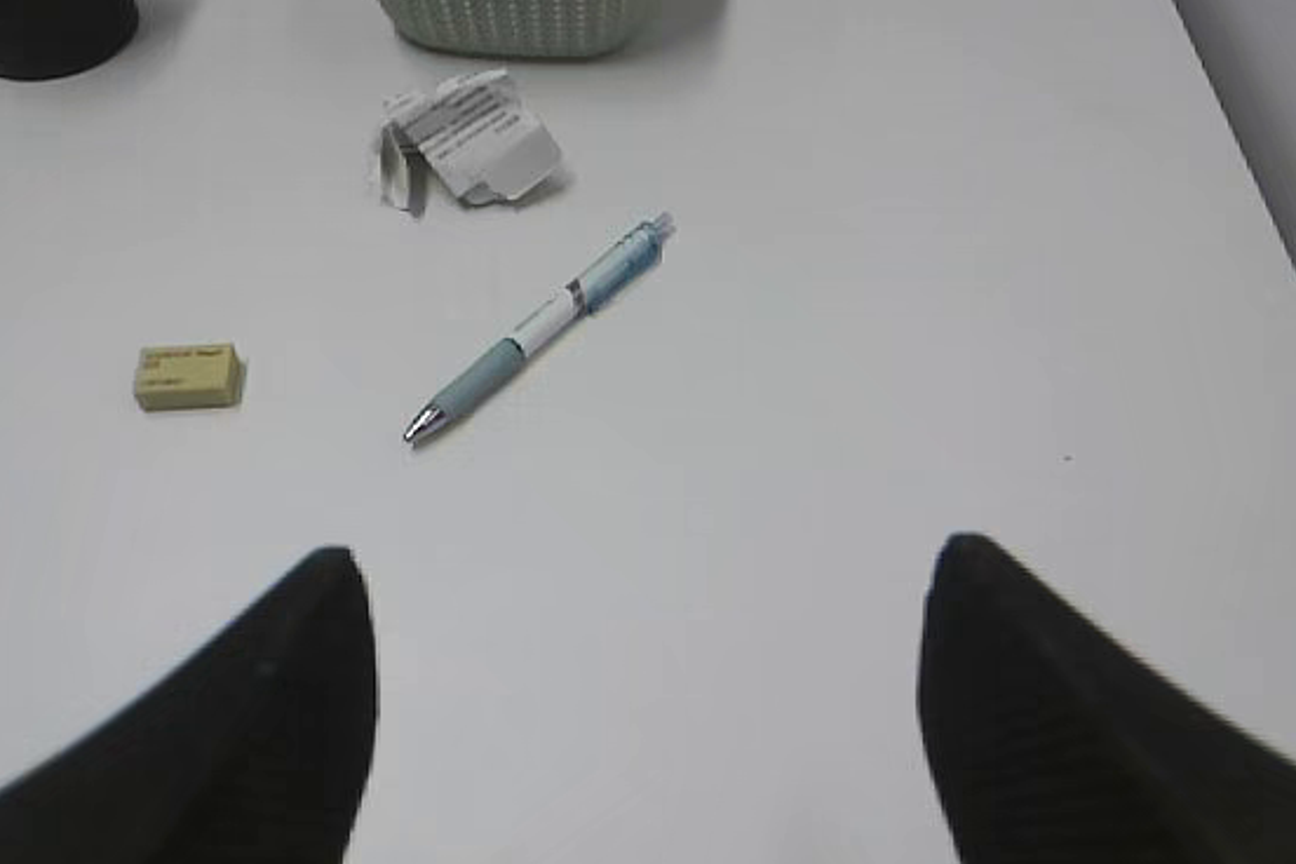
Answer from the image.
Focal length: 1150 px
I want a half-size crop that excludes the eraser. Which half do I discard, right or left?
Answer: Left
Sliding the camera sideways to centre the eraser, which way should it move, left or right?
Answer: Left
